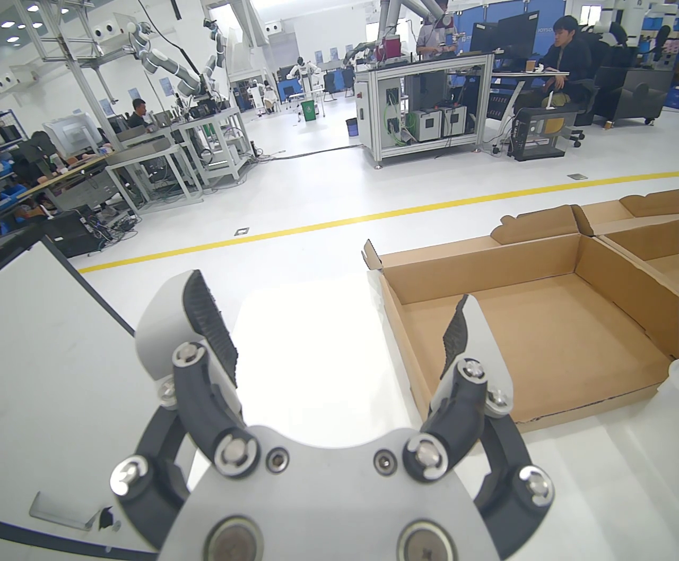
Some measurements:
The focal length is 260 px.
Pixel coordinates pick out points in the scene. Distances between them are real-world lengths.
<question>I'm wondering how far point (502, 494) is from point (532, 157). A rough figure will do. Spell it out.</question>
<answer>Three hundred thirty-seven centimetres.</answer>
<question>I'm wondering how far point (492, 108) is from point (545, 233). A rough figure will do. Spell it out.</question>
<answer>Three hundred twenty-five centimetres.</answer>
<question>I'm wondering how far point (450, 74) is from point (148, 84). A rough figure will do. Spell it out.</question>
<answer>Four hundred eighty-five centimetres.</answer>
